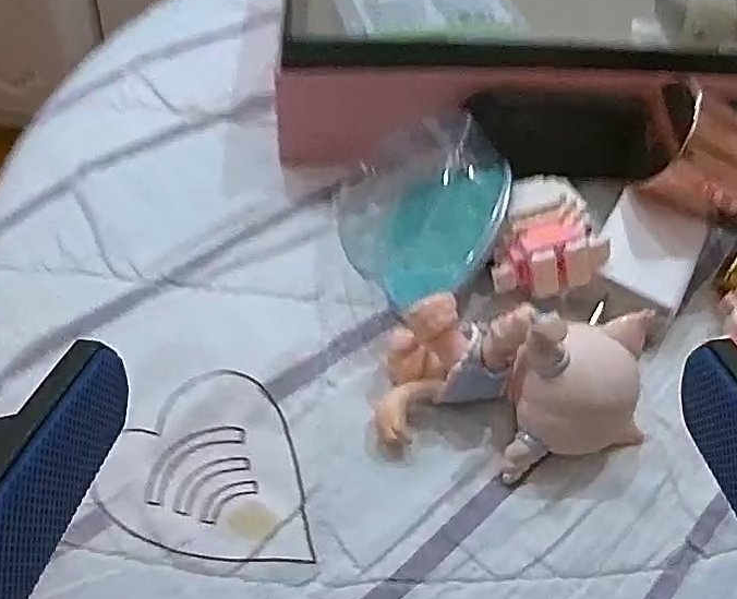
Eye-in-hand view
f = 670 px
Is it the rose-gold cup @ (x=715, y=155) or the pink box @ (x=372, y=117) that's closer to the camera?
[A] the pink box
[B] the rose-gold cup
[B] the rose-gold cup
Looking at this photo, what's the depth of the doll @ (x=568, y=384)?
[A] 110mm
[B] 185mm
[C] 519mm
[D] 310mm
[B] 185mm
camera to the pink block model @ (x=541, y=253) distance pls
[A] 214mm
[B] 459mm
[A] 214mm
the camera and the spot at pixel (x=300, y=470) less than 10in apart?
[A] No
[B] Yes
[B] Yes
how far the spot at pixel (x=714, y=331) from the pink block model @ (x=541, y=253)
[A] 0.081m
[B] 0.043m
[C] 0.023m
[A] 0.081m
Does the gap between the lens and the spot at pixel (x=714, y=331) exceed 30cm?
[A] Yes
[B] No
[B] No
